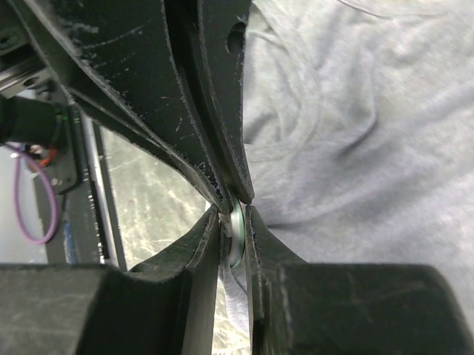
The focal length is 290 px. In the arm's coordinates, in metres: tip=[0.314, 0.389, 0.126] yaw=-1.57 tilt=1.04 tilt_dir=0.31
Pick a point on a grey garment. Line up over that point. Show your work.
Grey garment: pixel (359, 85)
Spot straight below the gripper: (299, 208)
Gap right in the image ≈ 0.052 m
Gap up in the image ≈ 0.095 m
Image right, in the arm's axes = (cos(yaw), sin(yaw)) = (cos(-1.57), sin(-1.57)) = (0.001, -1.000)
Image up, in the arm's axes = (-sin(yaw), cos(yaw)) = (1.000, 0.001)
Move = gap right · image right + gap up · image up = 0.052 · (0.001, -1.000) + 0.095 · (1.000, 0.001) = (0.095, -0.052) m
Goal = tip + move = (0.314, 0.389) + (0.095, -0.052) = (0.409, 0.337) m
Distance to move = √(0.095² + (-0.052)²) = 0.108 m
Already lined up (within 0.02 m)? 0.108 ≥ 0.02, so no
